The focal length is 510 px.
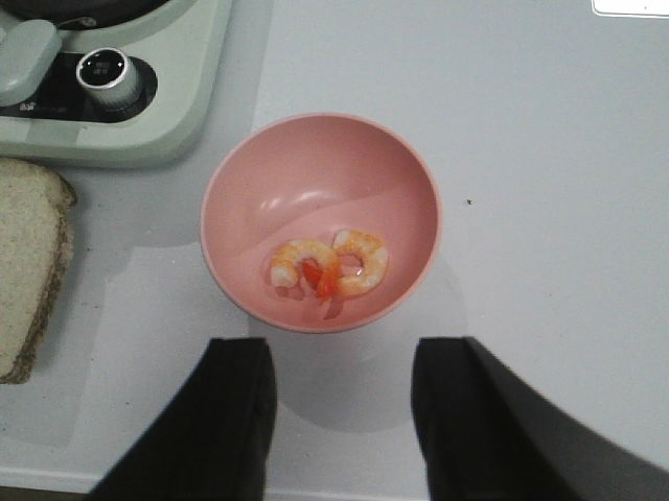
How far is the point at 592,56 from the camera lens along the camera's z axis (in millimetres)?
396

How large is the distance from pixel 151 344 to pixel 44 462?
86 mm

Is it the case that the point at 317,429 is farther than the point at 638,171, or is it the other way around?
the point at 638,171

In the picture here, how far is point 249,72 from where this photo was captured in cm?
40.2

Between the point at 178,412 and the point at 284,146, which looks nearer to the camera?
the point at 178,412

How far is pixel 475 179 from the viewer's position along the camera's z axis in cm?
35.9

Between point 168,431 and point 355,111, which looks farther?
point 355,111

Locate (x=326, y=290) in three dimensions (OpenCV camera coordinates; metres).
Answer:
(-0.003, 0.031, 0.308)

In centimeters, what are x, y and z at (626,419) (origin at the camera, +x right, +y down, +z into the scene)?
(16.9, 10.3, 29.7)

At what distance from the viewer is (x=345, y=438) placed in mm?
299

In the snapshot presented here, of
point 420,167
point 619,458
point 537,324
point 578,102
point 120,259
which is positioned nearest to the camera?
point 619,458

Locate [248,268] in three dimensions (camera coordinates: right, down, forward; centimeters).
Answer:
(-5.1, 1.8, 31.3)

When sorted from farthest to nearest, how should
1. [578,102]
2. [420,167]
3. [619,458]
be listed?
1. [578,102]
2. [420,167]
3. [619,458]

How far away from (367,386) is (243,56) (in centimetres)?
26.9

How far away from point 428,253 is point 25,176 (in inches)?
10.07

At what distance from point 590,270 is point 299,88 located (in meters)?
0.24

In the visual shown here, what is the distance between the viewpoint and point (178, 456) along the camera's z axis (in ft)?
0.25

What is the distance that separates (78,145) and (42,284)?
8.5 centimetres

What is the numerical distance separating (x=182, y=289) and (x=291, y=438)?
0.12m

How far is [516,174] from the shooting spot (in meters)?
0.36

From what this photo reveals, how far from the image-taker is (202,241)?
282 mm

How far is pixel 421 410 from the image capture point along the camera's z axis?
10.3cm

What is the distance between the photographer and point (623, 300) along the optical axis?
1.060 feet
